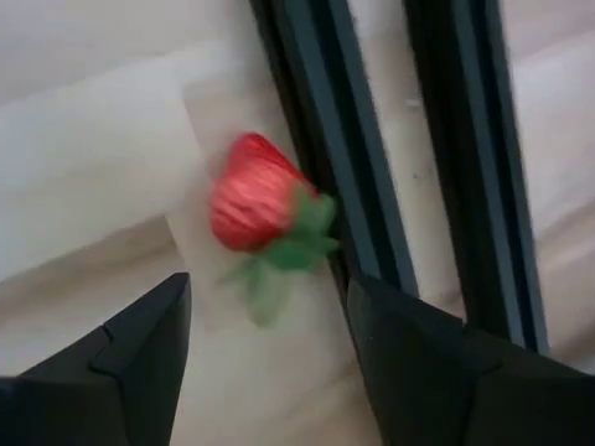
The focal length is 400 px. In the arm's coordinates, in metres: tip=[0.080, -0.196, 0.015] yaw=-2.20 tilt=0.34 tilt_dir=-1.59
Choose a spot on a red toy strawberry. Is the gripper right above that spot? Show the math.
Red toy strawberry: pixel (273, 216)
Where the gripper would land: (252, 264)
Gap right in the picture ≈ 0.001 m
Gap up in the picture ≈ 0.018 m
Picture right, in the arm's axes = (cos(yaw), sin(yaw)) = (cos(-2.20), sin(-2.20)) = (-0.589, -0.808)
Picture up, in the arm's axes = (-sin(yaw), cos(yaw)) = (0.808, -0.589)
Move = gap right × picture right + gap up × picture up = 0.001 × (-0.589, -0.808) + 0.018 × (0.808, -0.589) = (0.014, -0.011) m
Goal = tip + move = (0.080, -0.196) + (0.014, -0.011) = (0.094, -0.207) m
Distance to move = √(0.014² + (-0.011)²) = 0.018 m
Lined up (within 0.02 m)? 0.018 < 0.02, so yes
